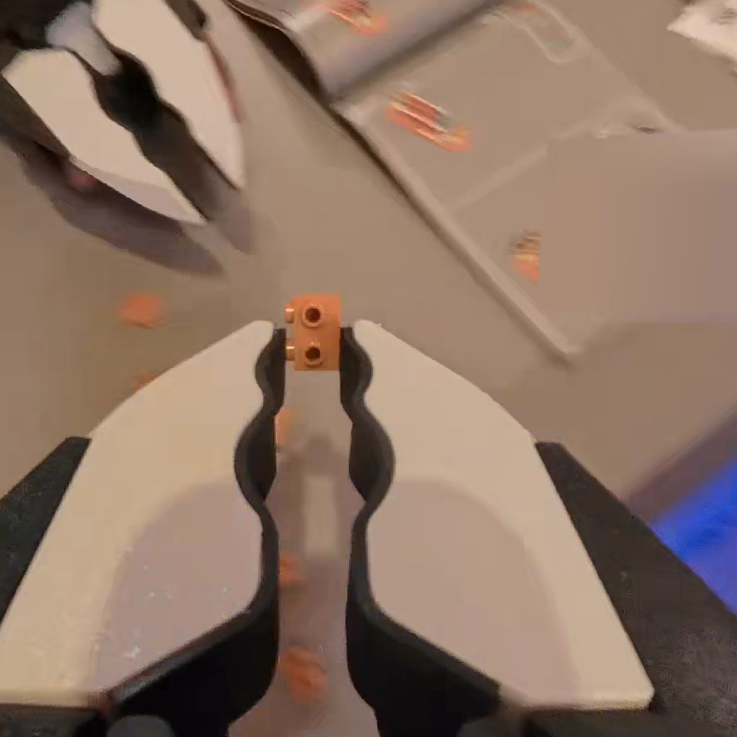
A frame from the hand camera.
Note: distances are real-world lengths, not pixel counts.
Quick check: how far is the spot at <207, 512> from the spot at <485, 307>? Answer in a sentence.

The direct distance between the spot at <207, 512> and the spot at <485, 307> works out to 0.243 metres.

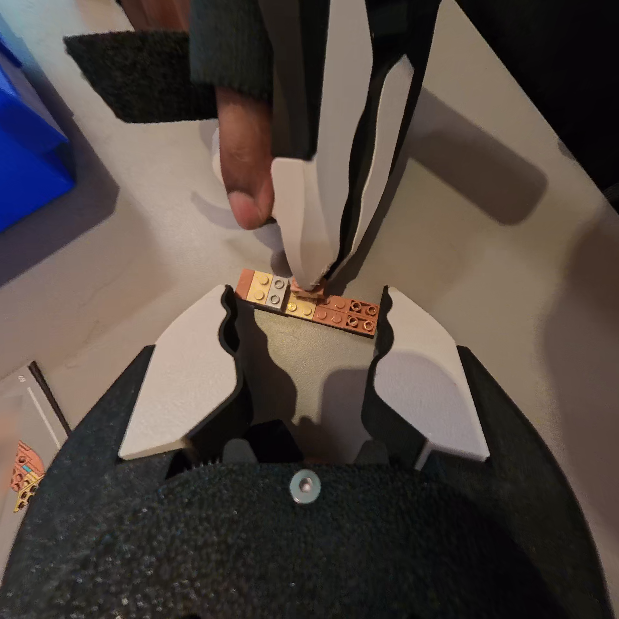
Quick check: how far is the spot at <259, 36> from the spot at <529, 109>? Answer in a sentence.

The direct distance between the spot at <259, 36> and the spot at <529, 109> works out to 0.189 metres.

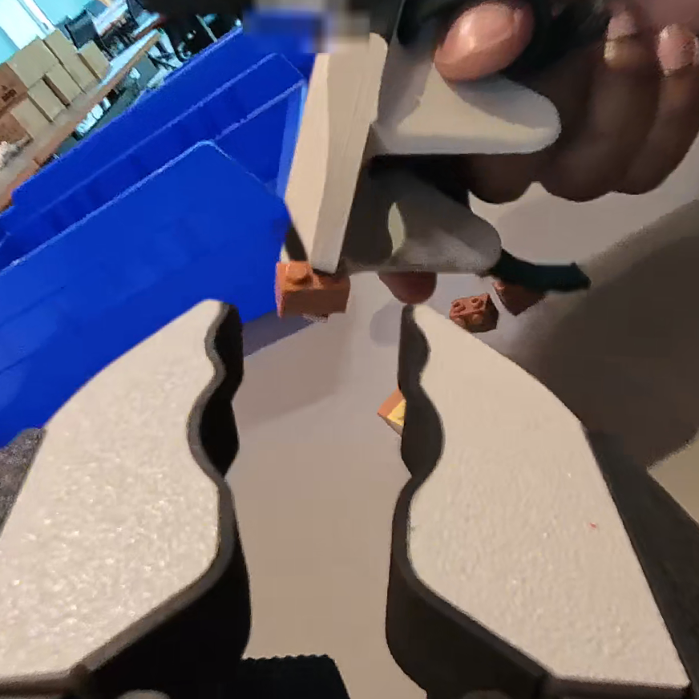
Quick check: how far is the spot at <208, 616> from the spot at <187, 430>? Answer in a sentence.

The direct distance between the spot at <208, 616> and the spot at <187, 430> works out to 0.029 metres.

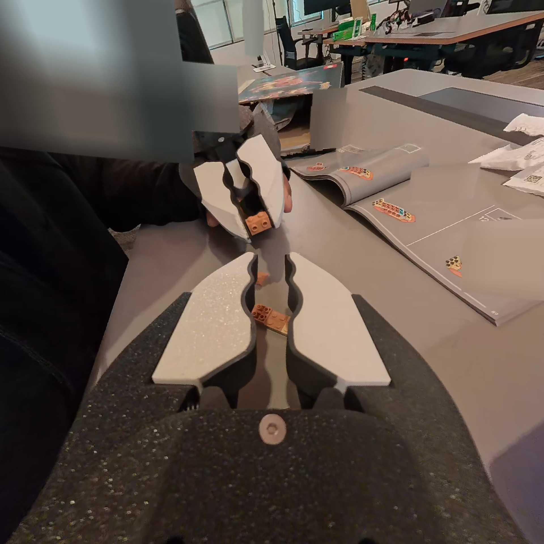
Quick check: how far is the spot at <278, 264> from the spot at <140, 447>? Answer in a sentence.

The direct distance between the spot at <278, 264> and the spot at <140, 447> works out to 0.214 metres.

